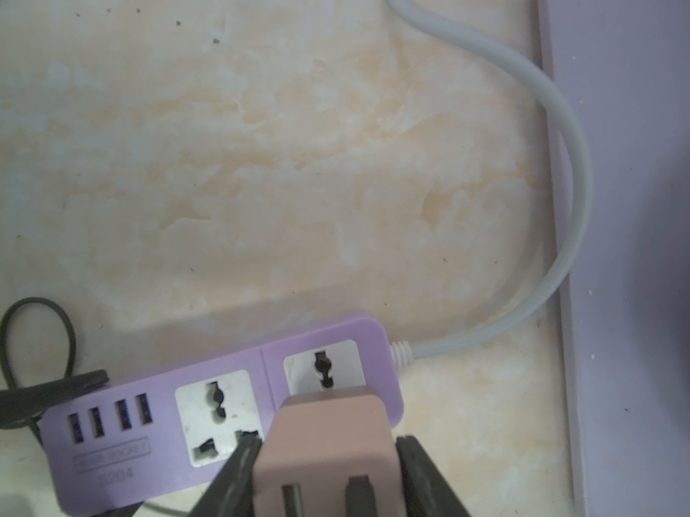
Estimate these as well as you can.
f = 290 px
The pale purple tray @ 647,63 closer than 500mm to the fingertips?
yes
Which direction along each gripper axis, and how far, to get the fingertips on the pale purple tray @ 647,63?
right by 166mm; up by 109mm; forward by 120mm
